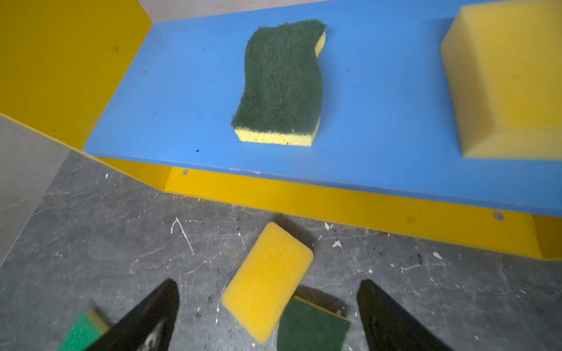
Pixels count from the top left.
[request] If the gripper needs to retreat from the dark-green sponge located at (x=313, y=329), does it go left or right from the camera's viewpoint?
[reply] left
[request] If the robot must leave behind whichever item appears nearer the bottom of the photo, which of the dark-green sponge located at (x=313, y=329) or the wavy sponge located at (x=278, y=113) does it take?
[reply] the wavy sponge
[request] To touch the wavy sponge located at (x=278, y=113), would the camera have to travel farther than the yellow sponge located at (x=262, y=287) is from it?
[reply] no
[request] Coming at the dark-green sponge located at (x=313, y=329) from the side nearest the gripper: is that from the right or left in the image?
[reply] left
